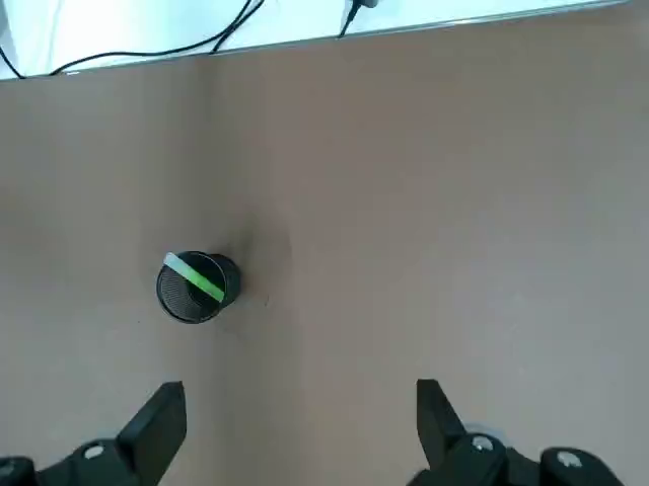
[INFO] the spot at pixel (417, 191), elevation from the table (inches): 0.0
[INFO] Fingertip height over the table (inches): 16.6
